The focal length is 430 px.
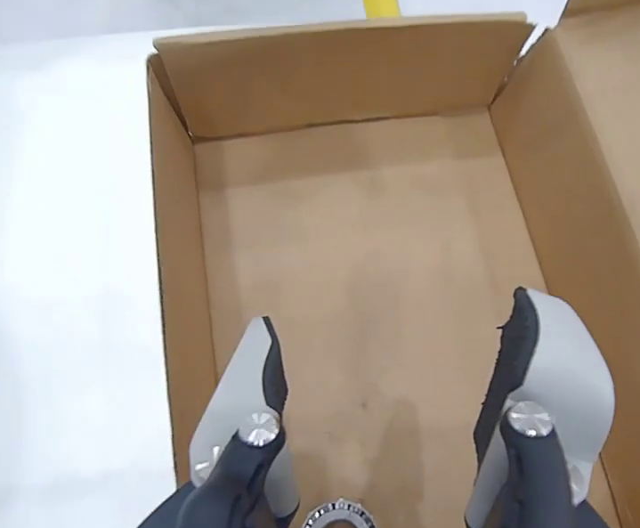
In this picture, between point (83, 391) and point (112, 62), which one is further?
point (112, 62)

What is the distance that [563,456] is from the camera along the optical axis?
0.224 feet

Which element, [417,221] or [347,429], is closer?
[347,429]

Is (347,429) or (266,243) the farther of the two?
(266,243)

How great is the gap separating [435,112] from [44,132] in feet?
0.813

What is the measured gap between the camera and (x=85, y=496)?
8.27 inches

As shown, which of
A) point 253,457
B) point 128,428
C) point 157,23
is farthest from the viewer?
point 157,23

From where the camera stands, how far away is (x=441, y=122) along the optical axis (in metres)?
0.281

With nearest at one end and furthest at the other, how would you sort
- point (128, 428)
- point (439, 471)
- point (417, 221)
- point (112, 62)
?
point (439, 471) → point (128, 428) → point (417, 221) → point (112, 62)

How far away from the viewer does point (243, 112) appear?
26.9 cm

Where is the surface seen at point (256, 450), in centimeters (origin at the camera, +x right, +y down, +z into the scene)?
(-1.3, 3.6, 8.2)

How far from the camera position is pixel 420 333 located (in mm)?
228

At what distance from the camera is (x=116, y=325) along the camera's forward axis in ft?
0.802

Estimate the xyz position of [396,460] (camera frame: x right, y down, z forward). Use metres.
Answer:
(0.036, 0.099, 0.202)

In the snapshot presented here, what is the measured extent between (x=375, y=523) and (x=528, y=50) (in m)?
0.275

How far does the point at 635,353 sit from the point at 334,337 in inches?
5.92

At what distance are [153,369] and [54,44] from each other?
24.4 cm

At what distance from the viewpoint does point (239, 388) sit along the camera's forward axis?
98 mm

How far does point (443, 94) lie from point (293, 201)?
115mm

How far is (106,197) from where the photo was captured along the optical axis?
27.7 cm

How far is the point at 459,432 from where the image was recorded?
0.673 feet

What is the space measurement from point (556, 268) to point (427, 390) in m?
0.101

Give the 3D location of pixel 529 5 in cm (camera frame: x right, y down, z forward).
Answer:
(55.1, -69.5, 112.9)
